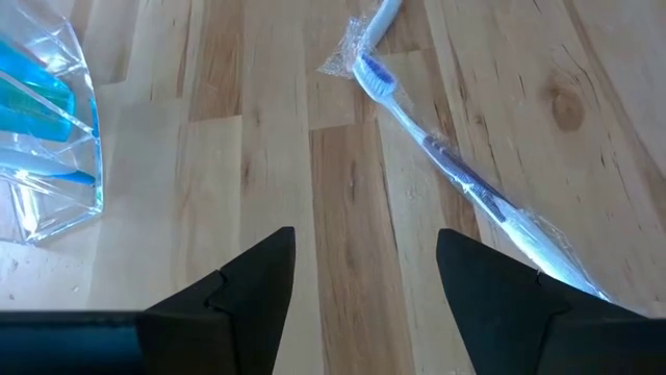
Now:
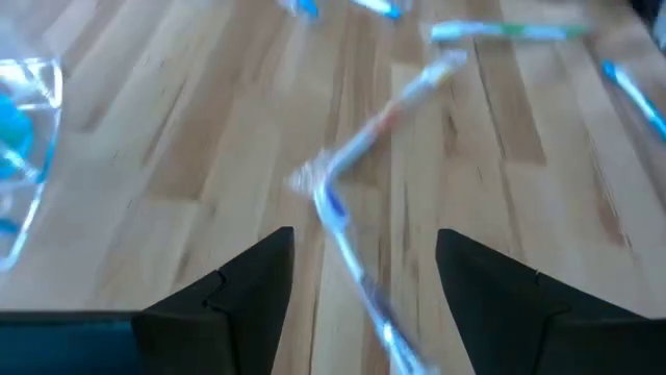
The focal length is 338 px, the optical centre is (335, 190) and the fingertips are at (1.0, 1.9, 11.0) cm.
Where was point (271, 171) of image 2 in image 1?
[303, 67]
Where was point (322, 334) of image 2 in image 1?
[396, 203]
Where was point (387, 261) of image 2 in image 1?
[448, 117]
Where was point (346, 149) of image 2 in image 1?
[376, 10]
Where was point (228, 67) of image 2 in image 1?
out of view
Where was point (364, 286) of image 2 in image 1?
[429, 147]
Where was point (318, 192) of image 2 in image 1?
[357, 64]
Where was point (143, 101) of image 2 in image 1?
[157, 37]
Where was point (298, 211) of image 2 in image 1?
[341, 95]
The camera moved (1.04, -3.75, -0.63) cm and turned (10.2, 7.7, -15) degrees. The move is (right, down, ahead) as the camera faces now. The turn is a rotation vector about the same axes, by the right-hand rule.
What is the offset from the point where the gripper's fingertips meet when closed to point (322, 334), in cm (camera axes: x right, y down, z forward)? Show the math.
Same point in image 1: (396, 203)
Lens distortion: small
Corrected for the turn = (396, 203) rotated by (-10.2, -7.7, 15) degrees = (338, 273)
Parallax in y = 273 − 334 = -61 px
Pixels from centre = 273 − 190 = 83 px
Depth = (focal length × move down − pixels from centre × move ahead) ÷ parallax = (338 × (-3.75) − 83 × (-0.63)) ÷ (-61) = (-1267.5 − (-52.29)) ÷ (-61) = -1215.21 ÷ (-61) = 19.9 cm
Right of the camera = (x − centre x) × depth ÷ focal length = (322 − 335) × 19.9 ÷ 338 = -0.8 cm
Down from the camera = (y − centre y) × depth ÷ focal length = (334 − 190) × 19.9 ÷ 338 = 8.5 cm
Offset = (right, down, depth) − fingertips = (-0.8, 8.5, 19.9) − (1.0, 1.9, 11.0) = (-1.8, 6.6, 8.9) cm
Between the fingers? no
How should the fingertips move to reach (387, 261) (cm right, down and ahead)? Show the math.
Same point in image 1: (448, 117)
Lens distortion: small
Corrected for the turn = (448, 117) rotated by (-10.2, -7.7, 15) degrees = (405, 203)
Parallax in y = 203 − 261 = -58 px
Pixels from centre = 203 − 190 = 13 px
Depth = (focal length × move down − pixels from centre × move ahead) ÷ parallax = (338 × (-3.75) − 13 × (-0.63)) ÷ (-58) = (-1267.5 − (-8.19)) ÷ (-58) = -1259.31 ÷ (-58) = 21.7 cm
Right of the camera = (x − centre x) × depth ÷ focal length = (387 − 335) × 21.7 ÷ 338 = 3.3 cm
Down from the camera = (y − centre y) × depth ÷ focal length = (261 − 190) × 21.7 ÷ 338 = 4.6 cm
Offset = (right, down, depth) − fingertips = (3.3, 4.6, 21.7) − (1.0, 1.9, 11.0) = (2.3, 2.7, 10.7) cm
Between the fingers? no
